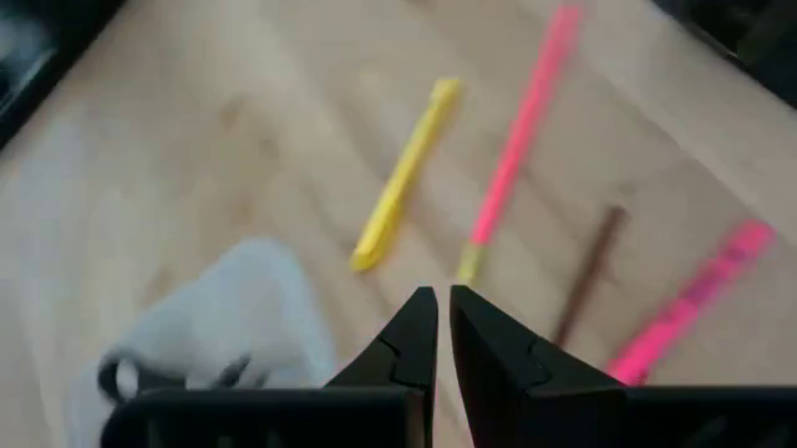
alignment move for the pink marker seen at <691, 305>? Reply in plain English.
Needs 12 cm to the right and 4 cm down to point at the pink marker seen at <691, 305>.
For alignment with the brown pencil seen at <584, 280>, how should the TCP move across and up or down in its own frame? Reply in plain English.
To center the brown pencil seen at <584, 280> on the tool axis, the gripper moves 8 cm to the right and 4 cm down.
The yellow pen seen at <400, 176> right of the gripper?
Nope
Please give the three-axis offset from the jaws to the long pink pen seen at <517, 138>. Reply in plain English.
Shift 5 cm to the right, 3 cm up and 13 cm forward.
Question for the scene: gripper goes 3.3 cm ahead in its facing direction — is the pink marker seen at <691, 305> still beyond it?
Yep
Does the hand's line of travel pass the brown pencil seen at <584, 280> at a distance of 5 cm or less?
Nope
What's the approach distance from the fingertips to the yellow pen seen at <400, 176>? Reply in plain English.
I'd say 14 cm.
